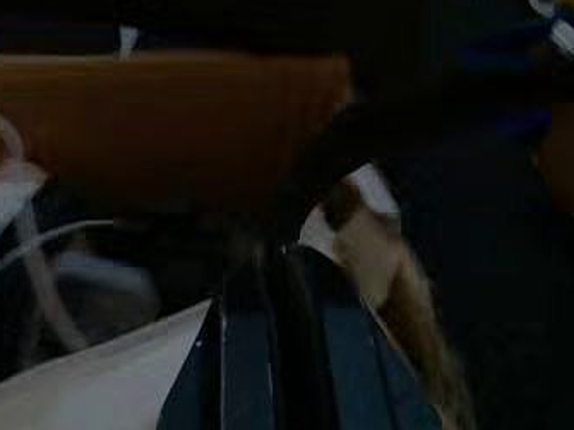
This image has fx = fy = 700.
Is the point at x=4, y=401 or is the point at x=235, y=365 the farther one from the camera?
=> point at x=4, y=401
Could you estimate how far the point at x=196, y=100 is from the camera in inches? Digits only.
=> 15.3
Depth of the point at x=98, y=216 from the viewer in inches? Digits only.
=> 15.7
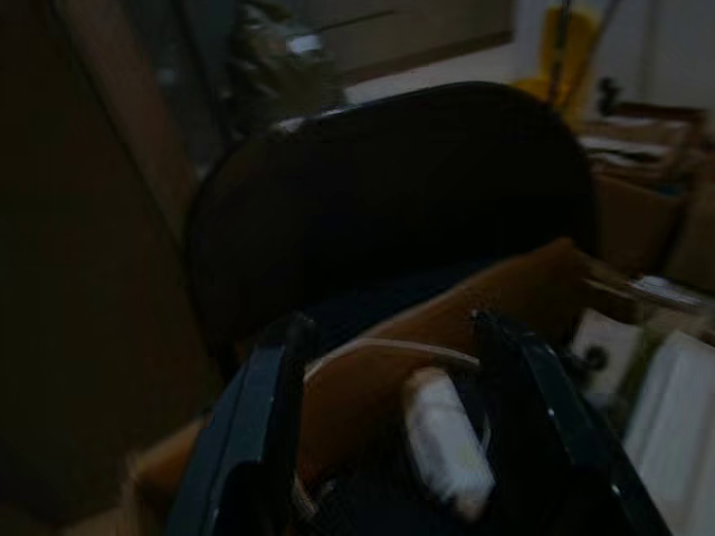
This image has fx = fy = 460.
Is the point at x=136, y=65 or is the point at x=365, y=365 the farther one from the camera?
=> point at x=136, y=65
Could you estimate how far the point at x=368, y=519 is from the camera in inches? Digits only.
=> 12.2
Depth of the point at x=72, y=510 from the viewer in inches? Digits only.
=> 35.9
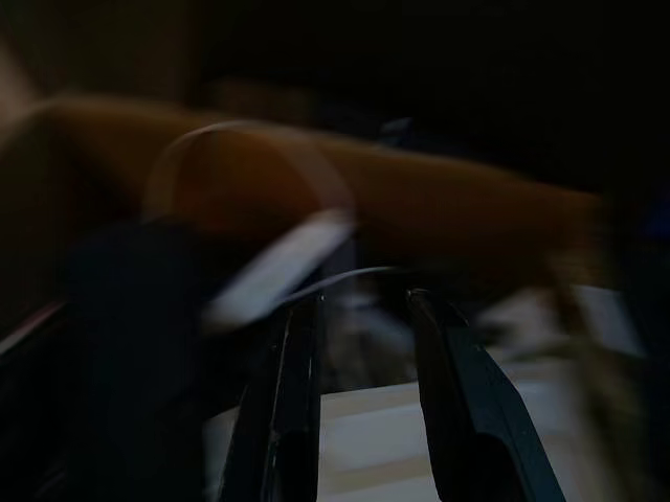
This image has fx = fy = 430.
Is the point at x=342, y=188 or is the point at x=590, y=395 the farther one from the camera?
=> point at x=342, y=188
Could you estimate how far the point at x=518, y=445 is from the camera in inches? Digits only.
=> 2.5
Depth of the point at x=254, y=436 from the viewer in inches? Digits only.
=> 2.6
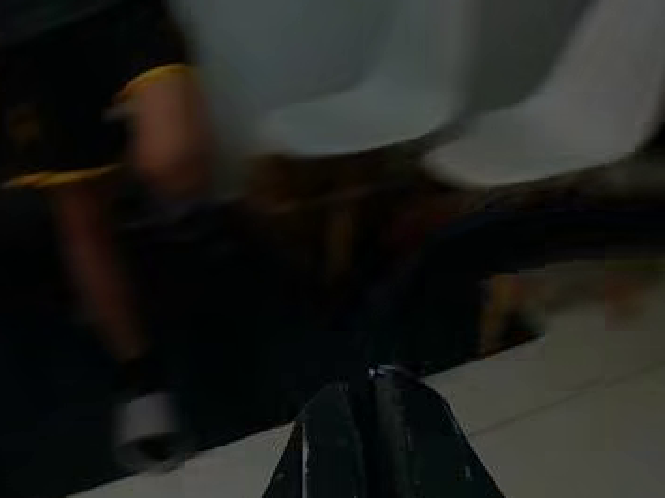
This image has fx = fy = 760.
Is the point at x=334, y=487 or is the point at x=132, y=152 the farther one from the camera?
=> point at x=132, y=152
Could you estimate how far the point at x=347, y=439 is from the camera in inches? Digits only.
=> 3.3
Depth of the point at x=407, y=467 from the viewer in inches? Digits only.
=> 3.1
